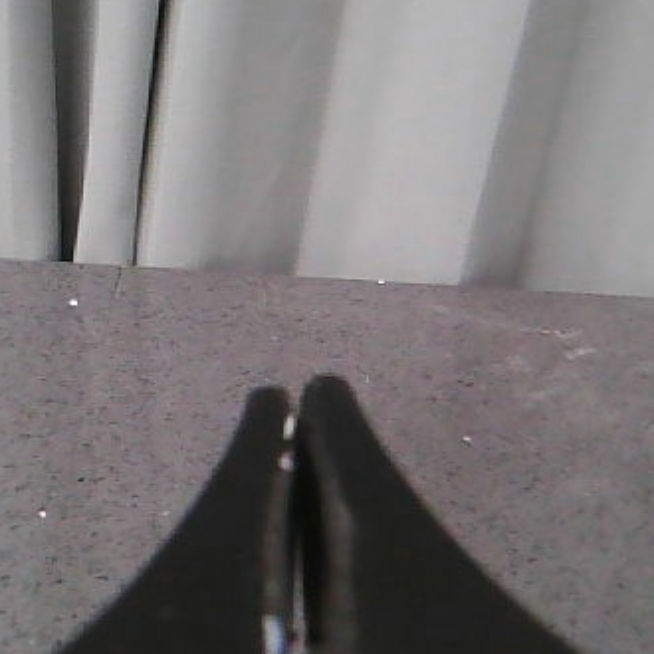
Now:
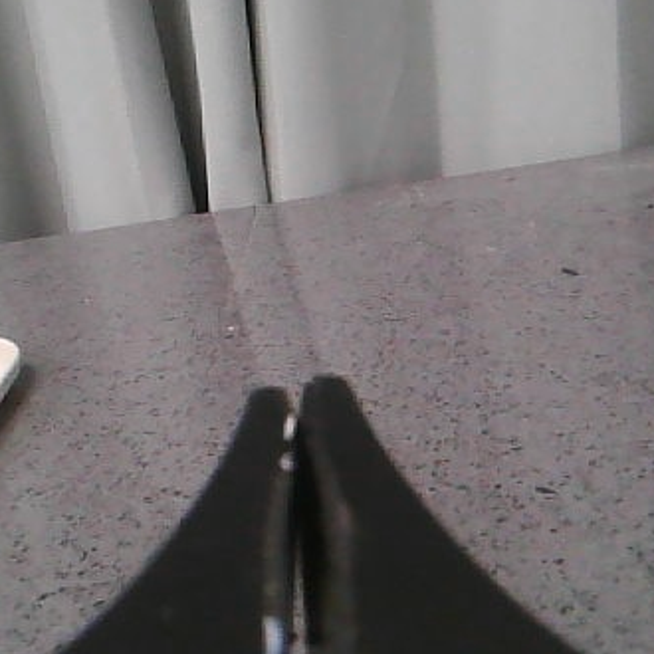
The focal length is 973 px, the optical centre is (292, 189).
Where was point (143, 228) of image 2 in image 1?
[7, 271]
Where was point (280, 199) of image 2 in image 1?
[145, 264]
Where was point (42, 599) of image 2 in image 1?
out of view
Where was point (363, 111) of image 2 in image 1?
[241, 199]
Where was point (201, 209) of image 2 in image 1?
[65, 258]
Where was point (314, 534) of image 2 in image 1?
on the gripper
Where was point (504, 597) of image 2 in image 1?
on the gripper
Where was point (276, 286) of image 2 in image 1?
[131, 410]
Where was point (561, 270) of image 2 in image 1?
hidden
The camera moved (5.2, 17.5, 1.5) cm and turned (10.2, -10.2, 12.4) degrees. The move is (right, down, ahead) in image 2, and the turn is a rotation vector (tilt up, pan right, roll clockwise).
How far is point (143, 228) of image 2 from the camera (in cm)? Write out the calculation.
Match in image 1: (7, 271)
Lens distortion: small
Corrected for the turn = (7, 271) rotated by (-10.2, 10.2, -12.4) degrees = (223, 485)
Disparity in y = 485 − 228 = 257 px
Pixels from centre = 485 − 189 = 296 px
Depth = (focal length × move down − pixels from centre × move ahead) / disparity = (973 × 17.5 − 296 × 1.5) / 257 = (17027.5 − 444) / 257 = 16583.5 / 257 = 64.5 cm
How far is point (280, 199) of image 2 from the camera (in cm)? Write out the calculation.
Match in image 1: (145, 264)
Lens distortion: small
Corrected for the turn = (145, 264) rotated by (-10.2, 10.2, -12.4) degrees = (356, 452)
Disparity in y = 452 − 199 = 253 px
Pixels from centre = 452 − 189 = 263 px
Depth = (focal length × move down − pixels from centre × move ahead) / disparity = (973 × 17.5 − 263 × 1.5) / 253 = (17027.5 − 394.5) / 253 = 16633 / 253 = 65.7 cm
